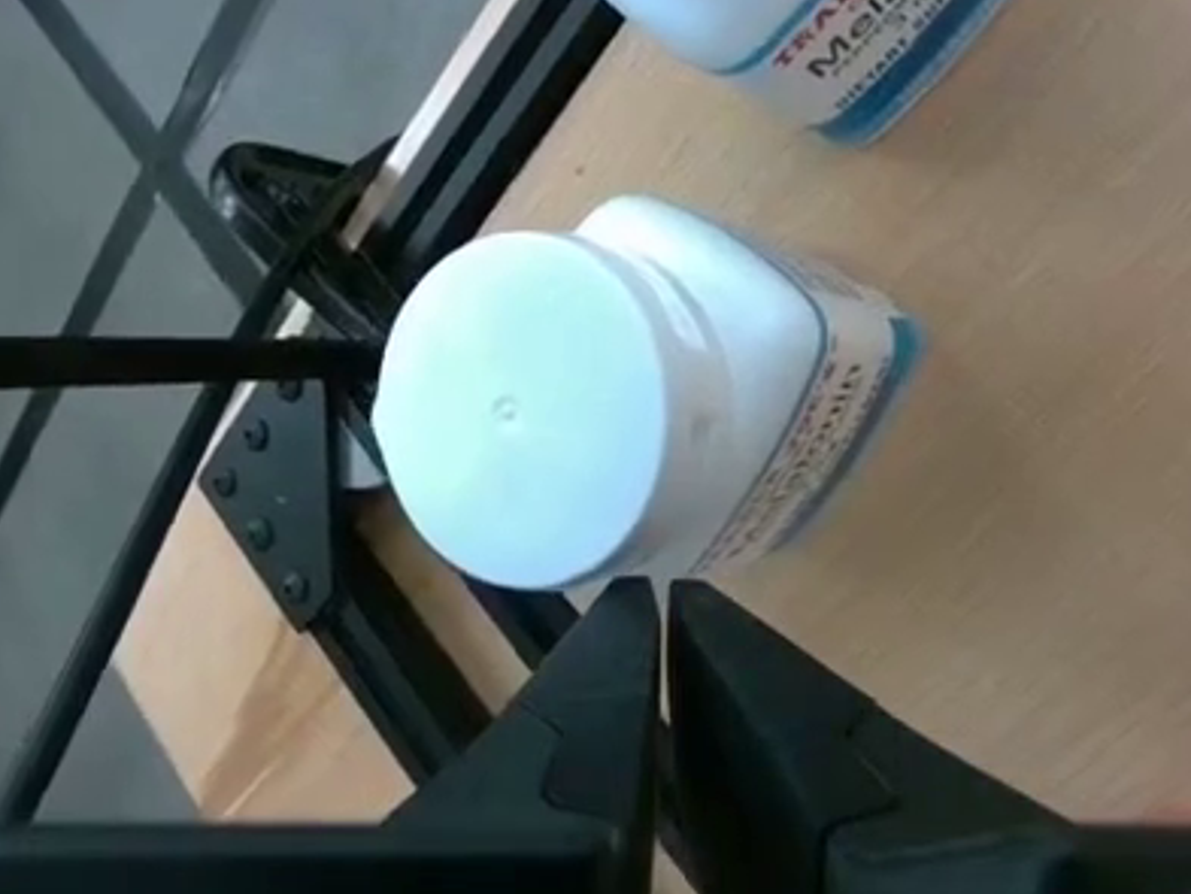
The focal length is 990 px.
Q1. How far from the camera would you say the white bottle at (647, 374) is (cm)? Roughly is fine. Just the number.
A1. 10

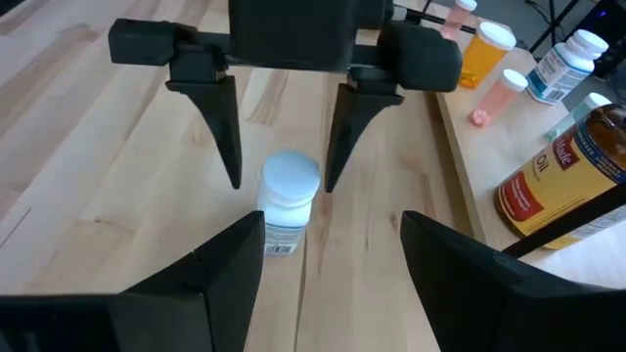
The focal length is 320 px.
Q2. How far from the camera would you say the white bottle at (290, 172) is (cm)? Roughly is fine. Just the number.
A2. 21

